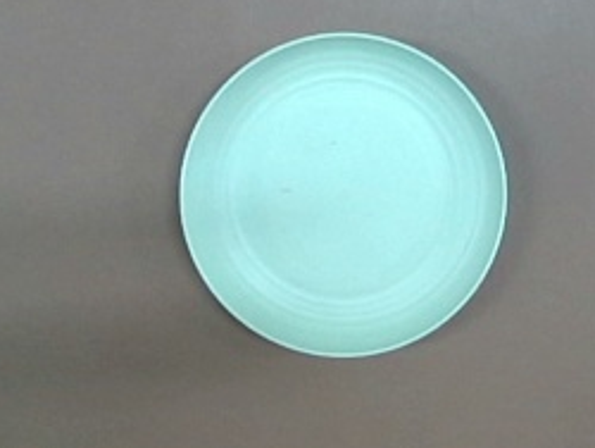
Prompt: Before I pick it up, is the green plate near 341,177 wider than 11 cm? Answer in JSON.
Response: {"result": true}

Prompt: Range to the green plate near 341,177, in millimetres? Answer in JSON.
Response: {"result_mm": 651}

